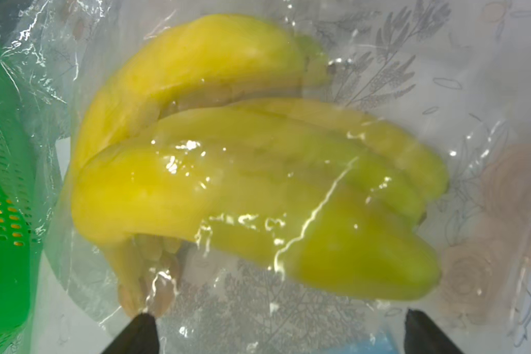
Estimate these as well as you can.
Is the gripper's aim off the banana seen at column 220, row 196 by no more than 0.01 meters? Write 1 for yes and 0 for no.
0
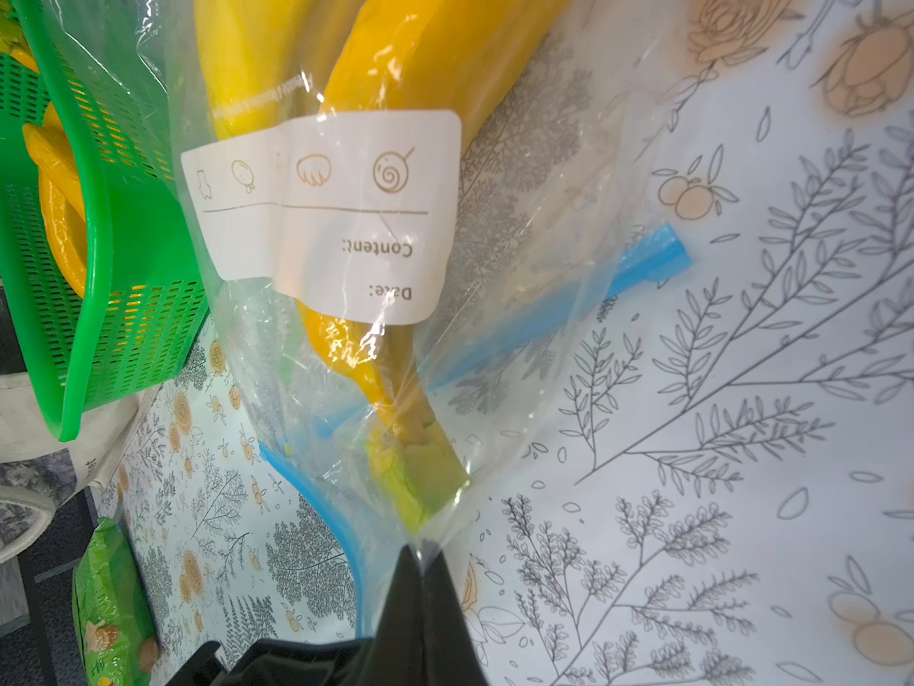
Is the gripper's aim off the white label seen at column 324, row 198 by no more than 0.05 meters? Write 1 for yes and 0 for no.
0
